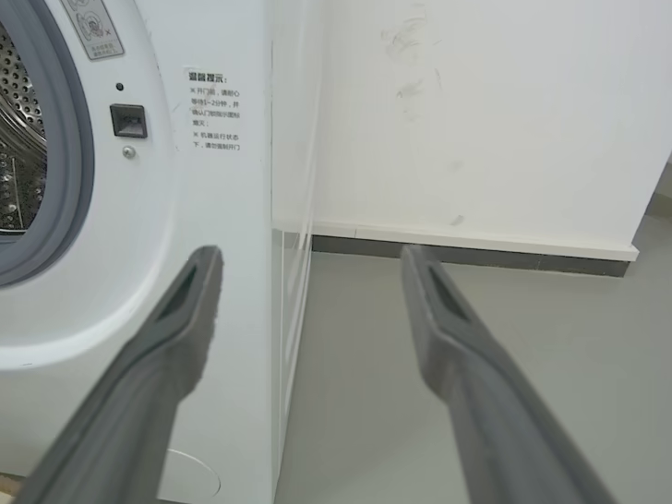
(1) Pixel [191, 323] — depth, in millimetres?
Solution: ~86 millimetres.
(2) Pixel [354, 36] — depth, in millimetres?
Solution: ~808 millimetres.
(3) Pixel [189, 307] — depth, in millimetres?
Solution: ~89 millimetres.
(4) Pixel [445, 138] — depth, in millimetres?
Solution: ~890 millimetres.
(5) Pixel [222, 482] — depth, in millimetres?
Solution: ~504 millimetres.
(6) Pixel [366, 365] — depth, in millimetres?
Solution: ~777 millimetres.
